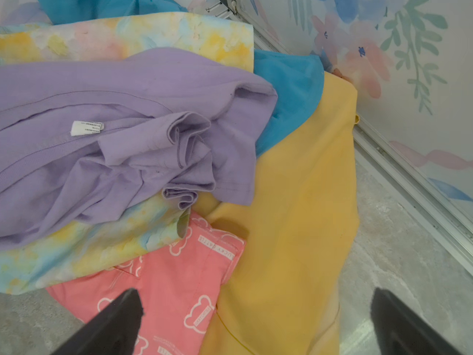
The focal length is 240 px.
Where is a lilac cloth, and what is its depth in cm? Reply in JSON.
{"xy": [18, 177], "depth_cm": 22.1}
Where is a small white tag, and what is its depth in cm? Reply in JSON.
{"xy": [82, 127], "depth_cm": 24.2}
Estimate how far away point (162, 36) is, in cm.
32.3
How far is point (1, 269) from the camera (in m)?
0.242
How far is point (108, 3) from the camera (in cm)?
39.3
